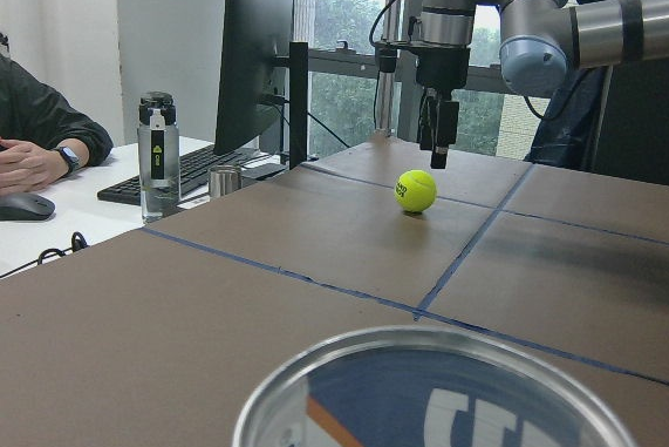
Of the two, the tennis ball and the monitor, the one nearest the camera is the tennis ball.
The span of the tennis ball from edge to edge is 0.067 m.
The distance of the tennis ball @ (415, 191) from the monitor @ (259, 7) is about 0.518 m.
